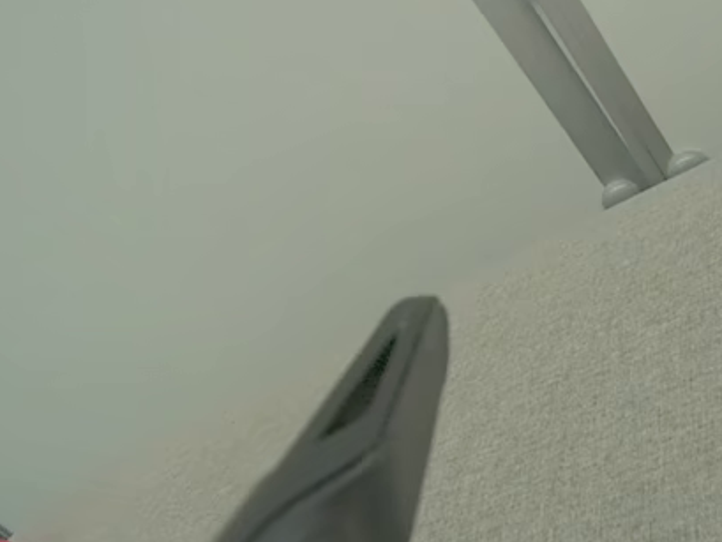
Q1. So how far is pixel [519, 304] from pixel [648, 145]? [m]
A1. 0.385 m

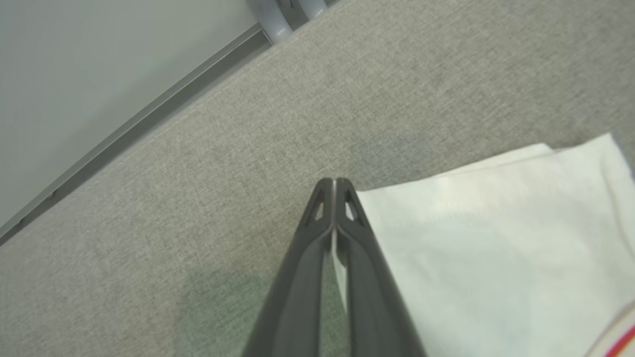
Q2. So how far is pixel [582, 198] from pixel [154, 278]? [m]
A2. 0.185 m

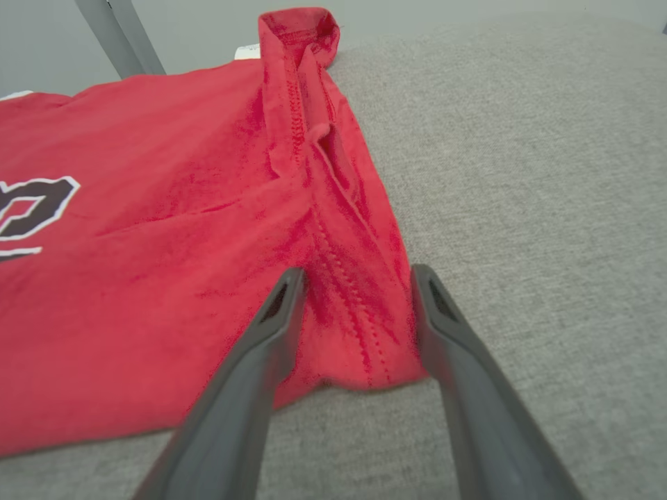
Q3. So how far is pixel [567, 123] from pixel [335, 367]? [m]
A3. 0.160 m

